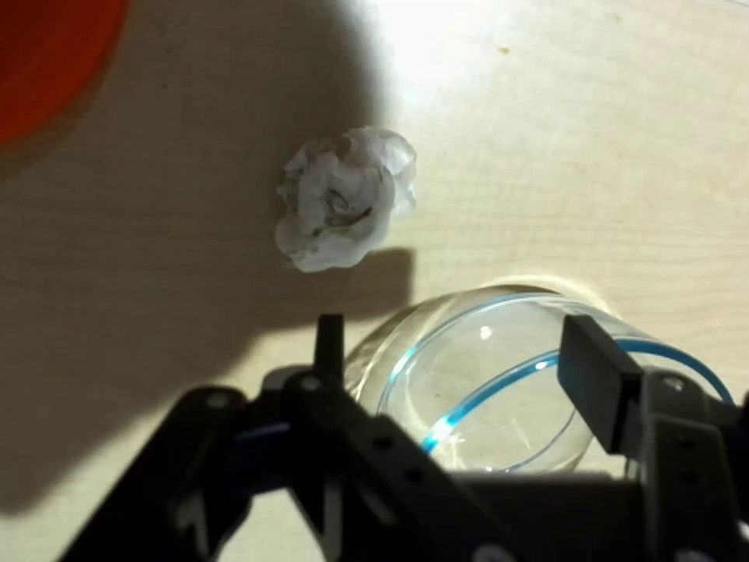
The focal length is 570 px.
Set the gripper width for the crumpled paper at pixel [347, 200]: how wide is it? About 5.7 centimetres
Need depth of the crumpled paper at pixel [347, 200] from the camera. About 22.3 centimetres
